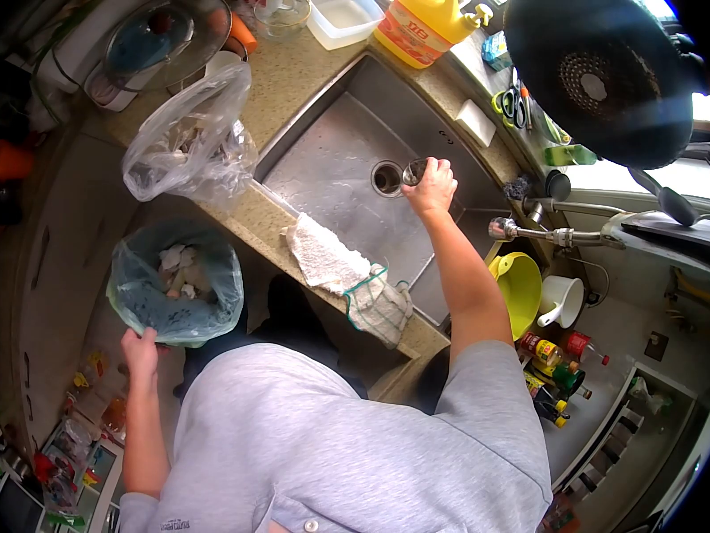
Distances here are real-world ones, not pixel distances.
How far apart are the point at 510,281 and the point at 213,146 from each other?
2.485 feet

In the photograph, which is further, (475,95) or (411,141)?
(411,141)

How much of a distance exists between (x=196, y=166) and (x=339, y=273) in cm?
32.1

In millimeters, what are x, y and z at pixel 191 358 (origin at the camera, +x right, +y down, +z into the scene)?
(-332, 193, 464)

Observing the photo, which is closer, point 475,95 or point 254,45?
point 254,45

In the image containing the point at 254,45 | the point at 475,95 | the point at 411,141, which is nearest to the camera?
the point at 254,45

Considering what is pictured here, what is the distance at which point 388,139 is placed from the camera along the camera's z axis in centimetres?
72.4

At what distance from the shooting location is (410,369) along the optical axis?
621mm

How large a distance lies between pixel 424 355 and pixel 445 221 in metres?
0.328

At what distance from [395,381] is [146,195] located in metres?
0.631

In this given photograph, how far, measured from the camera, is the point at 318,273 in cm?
51.0

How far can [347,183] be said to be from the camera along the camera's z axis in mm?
725

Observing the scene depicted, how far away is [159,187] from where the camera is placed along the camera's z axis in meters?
0.305

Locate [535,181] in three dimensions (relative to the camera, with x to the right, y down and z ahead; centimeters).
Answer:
(51.4, -23.4, 61.9)

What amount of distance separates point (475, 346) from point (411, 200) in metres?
0.340

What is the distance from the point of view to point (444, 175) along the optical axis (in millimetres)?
524

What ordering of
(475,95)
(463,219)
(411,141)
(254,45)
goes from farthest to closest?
(463,219) → (411,141) → (475,95) → (254,45)

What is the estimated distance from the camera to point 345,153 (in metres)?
0.707

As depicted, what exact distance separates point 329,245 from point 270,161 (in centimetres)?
30.2

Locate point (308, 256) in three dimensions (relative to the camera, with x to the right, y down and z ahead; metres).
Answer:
(-0.084, -0.019, 0.495)

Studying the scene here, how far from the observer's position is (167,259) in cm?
55.1

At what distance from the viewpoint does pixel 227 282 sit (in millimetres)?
486
